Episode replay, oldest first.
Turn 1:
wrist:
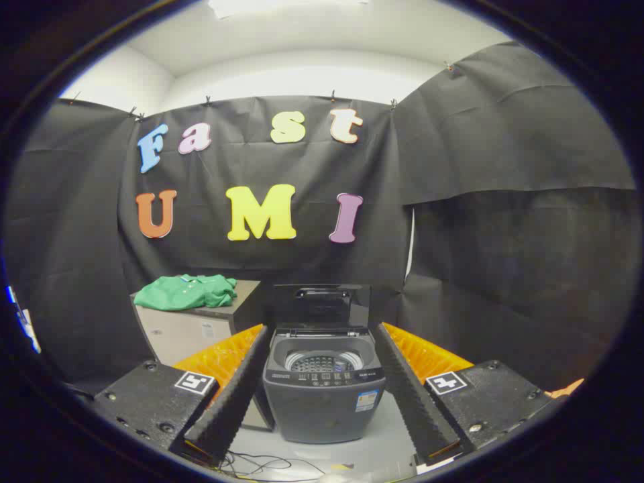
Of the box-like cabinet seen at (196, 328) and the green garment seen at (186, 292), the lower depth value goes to the box-like cabinet.
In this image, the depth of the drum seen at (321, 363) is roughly sixty-nine centimetres.
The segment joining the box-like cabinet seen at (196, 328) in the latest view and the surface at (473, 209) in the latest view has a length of one hundred four centimetres.
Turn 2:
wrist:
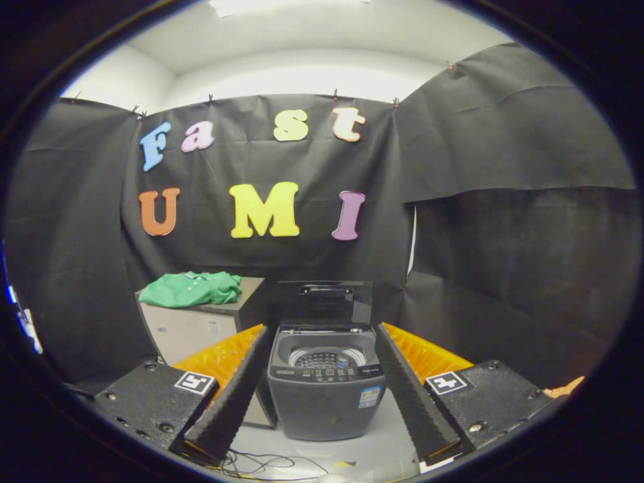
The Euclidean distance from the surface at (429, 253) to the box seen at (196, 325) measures one hundred six centimetres.
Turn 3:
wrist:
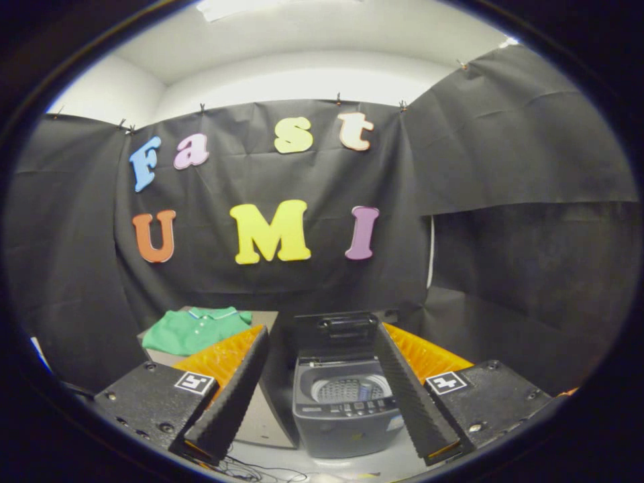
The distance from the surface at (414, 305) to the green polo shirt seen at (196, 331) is one hundred three centimetres.
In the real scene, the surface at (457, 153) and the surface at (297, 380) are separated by one hundred thirteen centimetres, point to point.
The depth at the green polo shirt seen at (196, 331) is forty-nine centimetres.
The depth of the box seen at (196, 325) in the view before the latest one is fifty centimetres.
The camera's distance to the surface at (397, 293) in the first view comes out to one hundred fourteen centimetres.
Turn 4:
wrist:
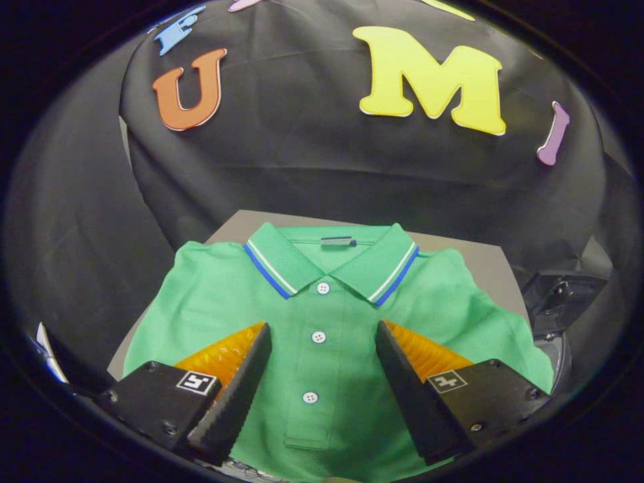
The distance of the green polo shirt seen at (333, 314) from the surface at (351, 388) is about six centimetres.
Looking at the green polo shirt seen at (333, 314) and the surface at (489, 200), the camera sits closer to the green polo shirt seen at (333, 314).
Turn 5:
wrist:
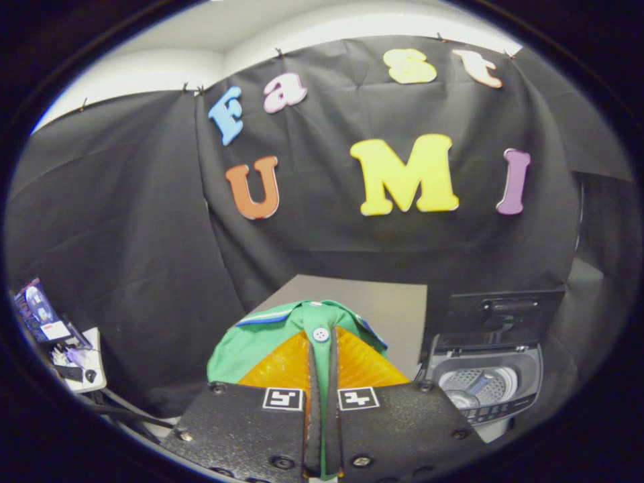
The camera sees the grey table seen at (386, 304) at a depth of forty-six centimetres.
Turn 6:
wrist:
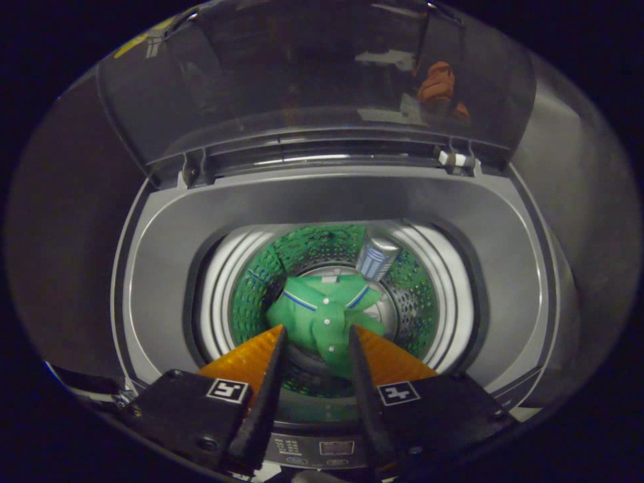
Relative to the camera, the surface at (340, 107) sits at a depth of fourteen centimetres.
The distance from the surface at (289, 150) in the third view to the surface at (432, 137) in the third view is sixty-nine centimetres.
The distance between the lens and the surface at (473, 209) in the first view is sixty-seven centimetres.
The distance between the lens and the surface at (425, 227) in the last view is eighteen centimetres.
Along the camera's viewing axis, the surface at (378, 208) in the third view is one hundred five centimetres out.
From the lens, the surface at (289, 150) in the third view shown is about ninety-six centimetres away.
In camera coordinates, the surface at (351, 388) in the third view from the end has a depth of ten centimetres.
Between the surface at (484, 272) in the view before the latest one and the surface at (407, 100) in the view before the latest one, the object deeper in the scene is the surface at (484, 272) in the view before the latest one.
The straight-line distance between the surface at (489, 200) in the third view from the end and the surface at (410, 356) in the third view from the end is sixty-five centimetres.
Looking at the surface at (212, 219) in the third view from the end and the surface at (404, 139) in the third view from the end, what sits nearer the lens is the surface at (404, 139) in the third view from the end.
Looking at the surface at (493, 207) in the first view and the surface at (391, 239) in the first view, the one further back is the surface at (391, 239) in the first view.
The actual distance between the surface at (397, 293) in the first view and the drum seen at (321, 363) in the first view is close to sixty-five centimetres.
